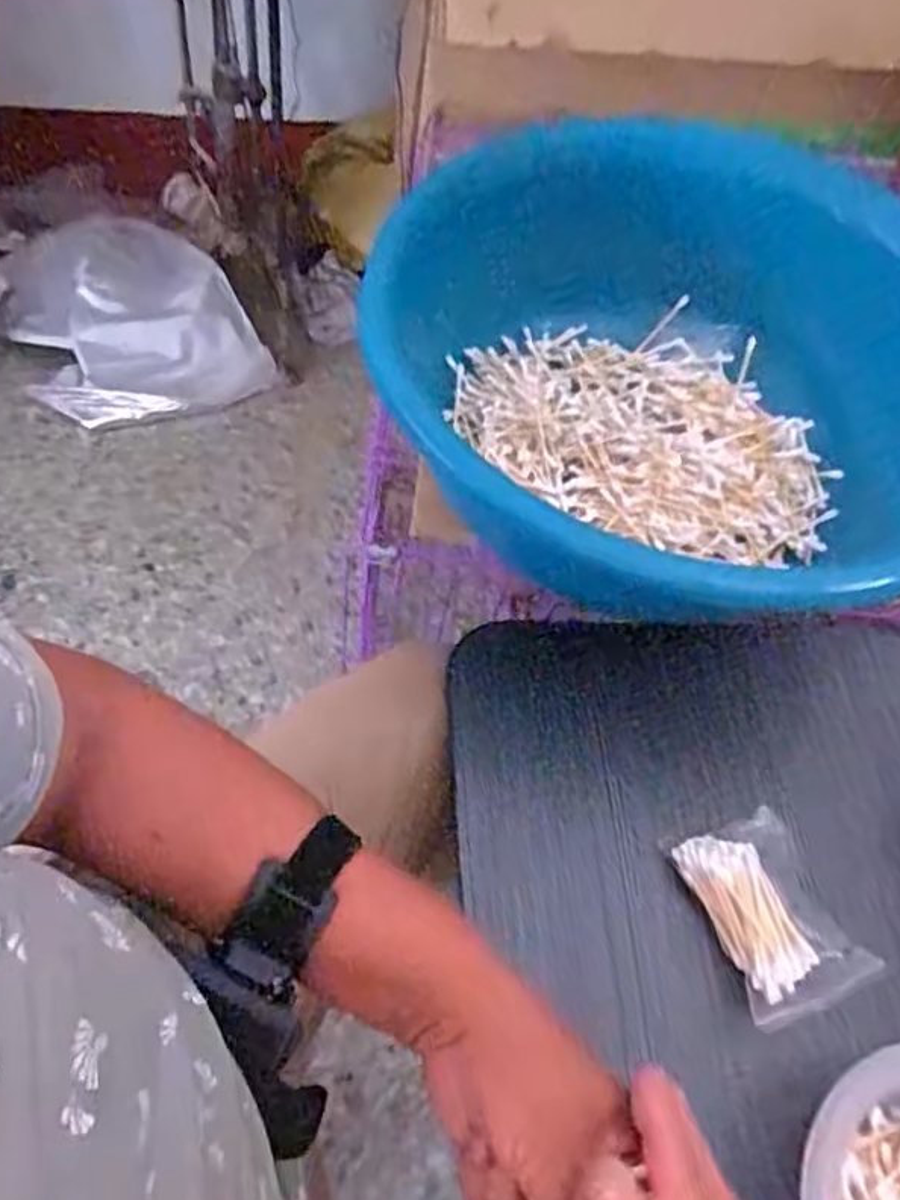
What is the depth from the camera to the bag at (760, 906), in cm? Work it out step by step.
Edges: (731, 823), (829, 1009)
Real size across the view ≈ 11.8 cm
Size in pixels = √((829 - 731)² + (1009 - 823)²) = 210 px
Focal length ≈ 840 px
Distance from the camera = focal length × real size / size in pixels = 840 × 11.8 / 210 = 47.2 cm
